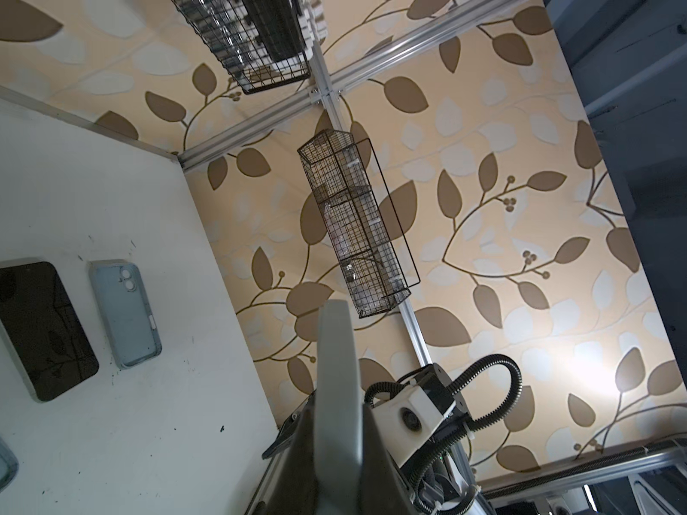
- which nearer pixel column 331, row 209 vs pixel column 74, row 27: pixel column 74, row 27
- pixel column 366, row 481 to pixel column 416, row 216 straight line (cm): 69
- extra camera distance pixel column 416, row 216 compared to pixel column 22, row 268 (cm): 39
- sensor-to-pixel column 101, row 69 distance (cm): 44
- distance from pixel column 74, row 27 to pixel column 82, row 231 (cm): 25
- viewer distance to pixel column 82, row 231 (cm): 42
